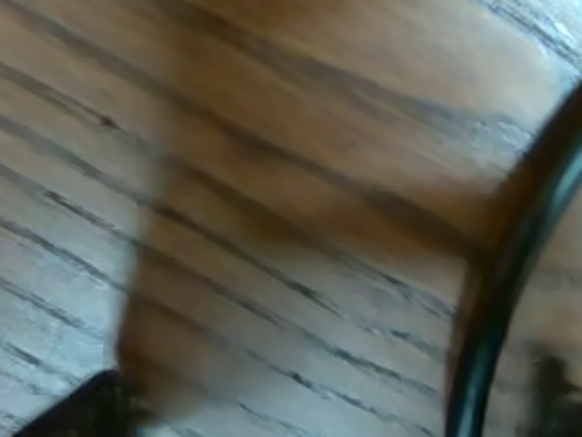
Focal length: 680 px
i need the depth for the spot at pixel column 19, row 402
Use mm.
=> ~104 mm
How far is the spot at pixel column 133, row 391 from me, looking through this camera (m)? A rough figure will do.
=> ~0.10 m
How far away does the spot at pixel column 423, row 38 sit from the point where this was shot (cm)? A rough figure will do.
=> ~8 cm
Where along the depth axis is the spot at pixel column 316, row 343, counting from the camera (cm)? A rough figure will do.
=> ~9 cm
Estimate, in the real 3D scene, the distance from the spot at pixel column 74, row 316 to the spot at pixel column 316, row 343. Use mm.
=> ~33 mm
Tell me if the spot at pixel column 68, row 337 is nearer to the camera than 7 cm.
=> no
